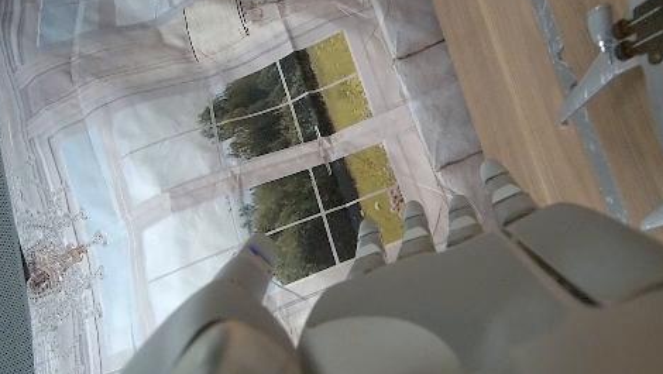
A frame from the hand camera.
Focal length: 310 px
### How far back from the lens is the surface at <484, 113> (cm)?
41.0 centimeters

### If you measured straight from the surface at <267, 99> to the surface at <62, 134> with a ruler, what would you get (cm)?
37.0 centimeters

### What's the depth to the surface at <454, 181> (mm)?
477 millimeters

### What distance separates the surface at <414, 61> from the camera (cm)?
51.2 centimeters

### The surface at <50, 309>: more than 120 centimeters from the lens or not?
no

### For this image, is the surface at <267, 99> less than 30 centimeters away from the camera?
no

